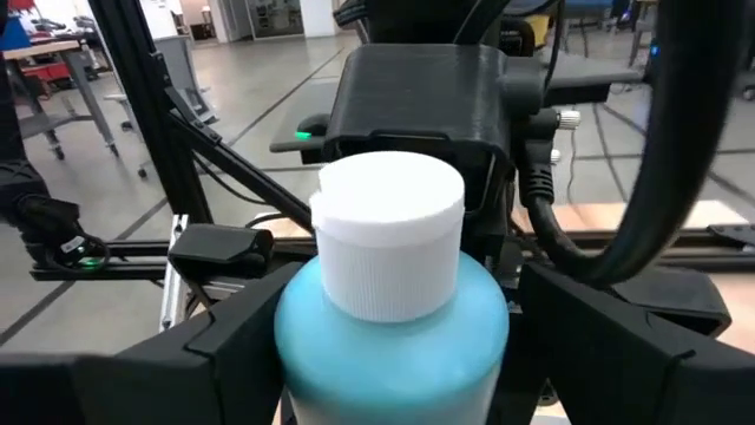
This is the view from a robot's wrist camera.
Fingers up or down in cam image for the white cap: up
